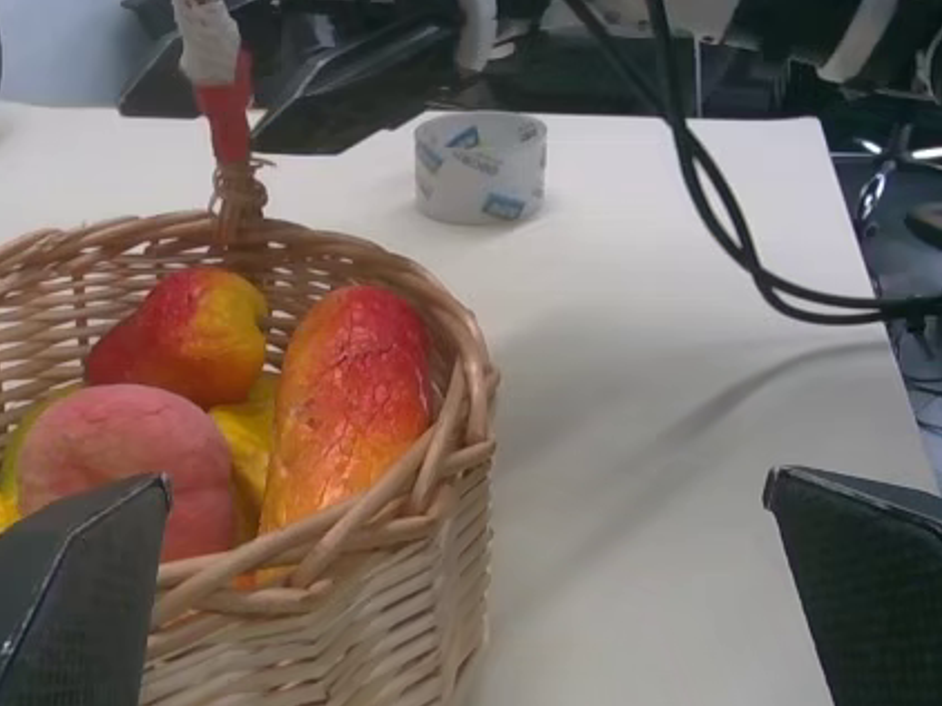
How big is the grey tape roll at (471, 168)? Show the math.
Physical size ~ 8.2 cm
Opposite edges: (416, 168), (545, 168)
Size in the image = 545 - 416 = 129 px
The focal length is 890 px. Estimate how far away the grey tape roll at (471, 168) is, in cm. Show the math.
Distance from the camera = focal length * physical size / size in the image = 890 * 8.2 / 129 = 56.6 cm
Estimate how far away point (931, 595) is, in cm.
7.3
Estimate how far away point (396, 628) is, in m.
0.199
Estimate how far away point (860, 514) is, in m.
0.084
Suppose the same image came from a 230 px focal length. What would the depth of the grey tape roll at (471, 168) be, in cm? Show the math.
Distance from the camera = focal length * physical size / size in the image = 230 * 8.2 / 129 = 14.6 cm
